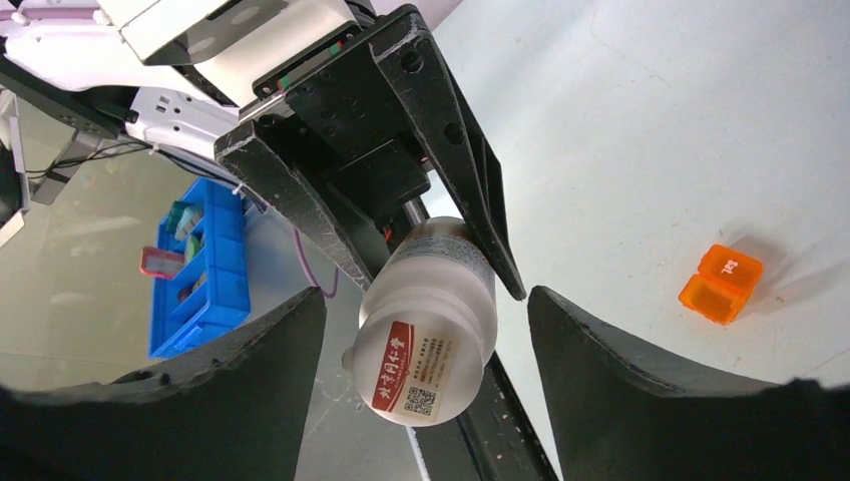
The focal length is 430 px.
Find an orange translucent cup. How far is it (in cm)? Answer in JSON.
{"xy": [722, 284], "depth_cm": 34.8}
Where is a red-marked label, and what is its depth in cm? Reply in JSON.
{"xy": [416, 366], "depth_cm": 12.4}
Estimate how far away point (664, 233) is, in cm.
40.9
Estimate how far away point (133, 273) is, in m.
1.388
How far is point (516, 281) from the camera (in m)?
0.192
